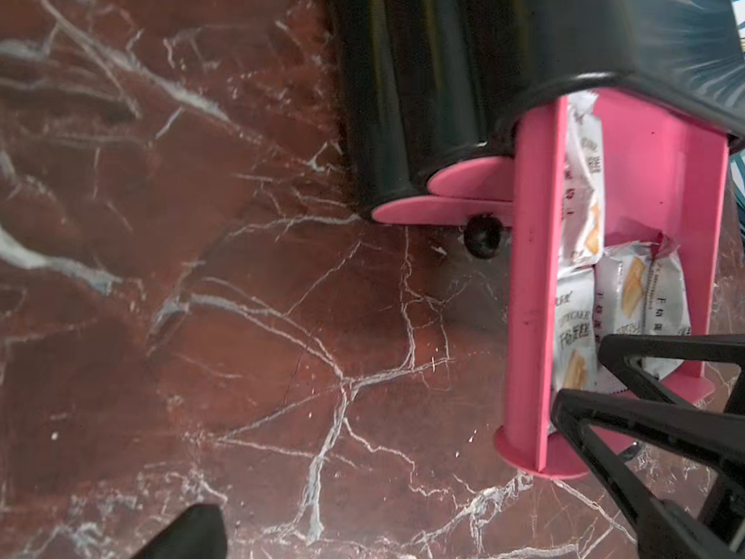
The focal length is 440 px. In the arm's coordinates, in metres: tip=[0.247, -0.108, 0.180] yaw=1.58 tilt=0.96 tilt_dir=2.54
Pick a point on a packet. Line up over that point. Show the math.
Packet: pixel (582, 176)
Where the gripper would land: (219, 452)
Offset right in the picture ~ 0.096 m
Offset up in the picture ~ 0.110 m
Picture right, in the arm's axes = (cos(yaw), sin(yaw)) = (cos(1.58), sin(1.58)) = (-0.009, 1.000)
Picture up, in the arm's axes = (-sin(yaw), cos(yaw)) = (-1.000, -0.009)
Move = offset right * picture right + offset up * picture up = 0.096 * (-0.009, 1.000) + 0.110 * (-1.000, -0.009) = (-0.111, 0.095) m
Target = tip + move = (0.247, -0.108) + (-0.111, 0.095) = (0.136, -0.013) m
Length of the move = sqrt((-0.111)**2 + 0.095**2) = 0.146 m
Lined up to begin with (within 0.02 m)? 0.146 >= 0.02, so no
